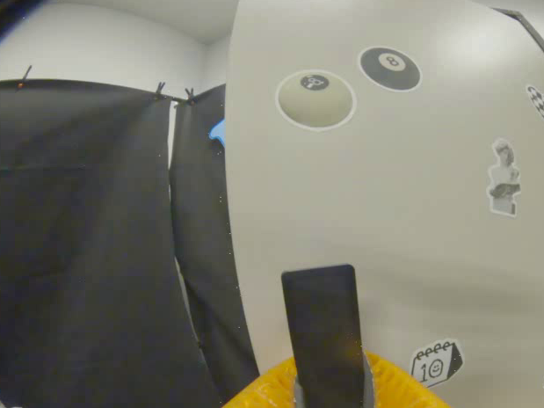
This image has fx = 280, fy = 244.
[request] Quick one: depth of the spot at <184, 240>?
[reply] 1.026 m
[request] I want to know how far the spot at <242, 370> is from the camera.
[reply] 0.870 m
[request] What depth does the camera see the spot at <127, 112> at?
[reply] 0.988 m
